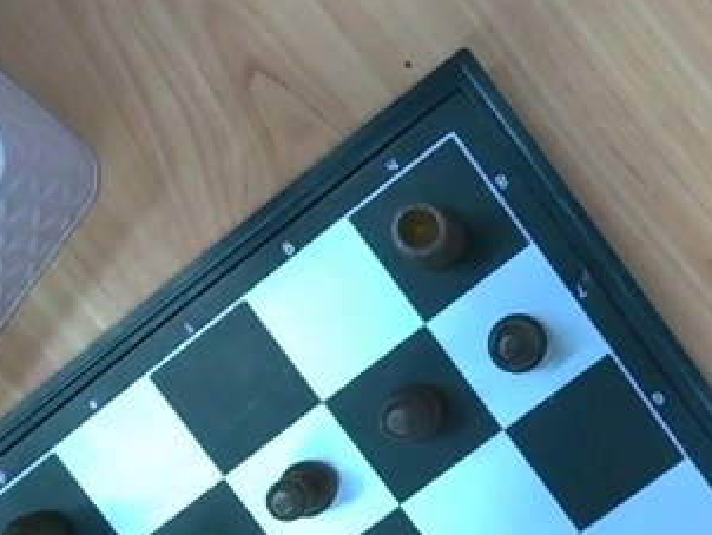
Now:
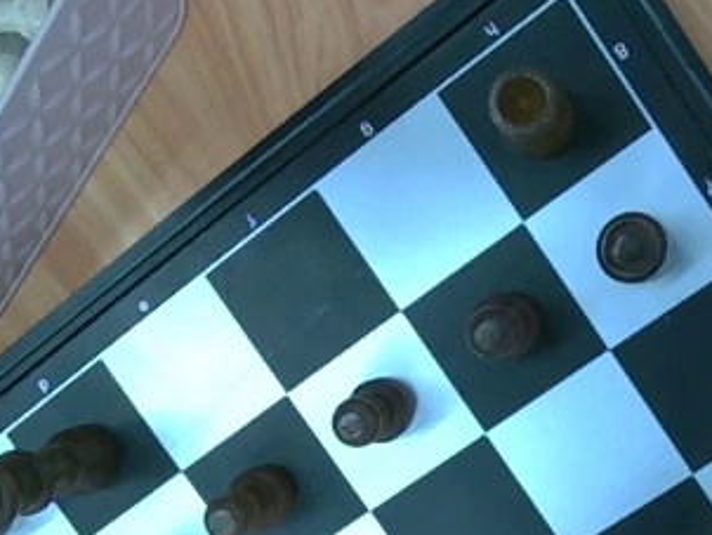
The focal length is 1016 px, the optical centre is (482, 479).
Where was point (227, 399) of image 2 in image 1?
[170, 484]
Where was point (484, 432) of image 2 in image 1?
[399, 504]
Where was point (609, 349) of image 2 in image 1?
[503, 429]
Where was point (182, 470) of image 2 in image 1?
out of view
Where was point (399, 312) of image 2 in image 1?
[321, 403]
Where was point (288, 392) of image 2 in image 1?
[225, 475]
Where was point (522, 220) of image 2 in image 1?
[424, 322]
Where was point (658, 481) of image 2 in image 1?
out of view
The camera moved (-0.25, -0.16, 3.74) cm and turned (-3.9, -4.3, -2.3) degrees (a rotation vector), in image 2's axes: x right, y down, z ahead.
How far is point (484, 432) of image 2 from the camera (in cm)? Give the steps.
Match in image 1: (399, 504)
Lens distortion: small
With the camera's turn undone = (399, 504) rotated by (3.9, 4.3, 2.3) degrees = (476, 433)
Disparity in x = 476 - 484 = -8 px, too small to triangulate
Depth by eye: about 24.5 cm
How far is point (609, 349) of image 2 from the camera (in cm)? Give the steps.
Match in image 1: (503, 429)
Lens distortion: small
With the camera's turn undone = (503, 429) rotated by (3.9, 4.3, 2.3) degrees = (583, 361)
Disparity in x = 583 - 609 = -26 px
Pixels from centre = 583 - 482 = 101 px
Depth = (focal length * move right - pixels from centre * move ahead) / disparity = (1016 * (-0.25) - 101 * 3.74) / (-26) = (-254 - 377.74) / (-26) = -631.74 / (-26) = 24.3 cm
